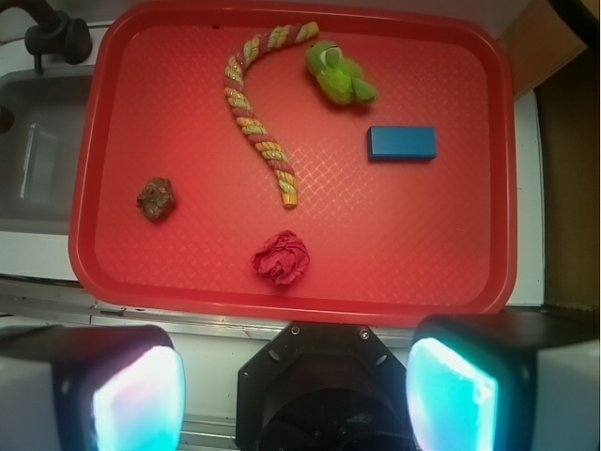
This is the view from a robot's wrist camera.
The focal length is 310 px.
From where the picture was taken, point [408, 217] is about 11.4 in away.
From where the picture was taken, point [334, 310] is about 10.7 in away.
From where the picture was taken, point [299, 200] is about 11.5 in away.
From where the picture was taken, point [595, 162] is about 9.3 in away.
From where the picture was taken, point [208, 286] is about 11.3 in away.
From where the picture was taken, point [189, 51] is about 12.3 in away.
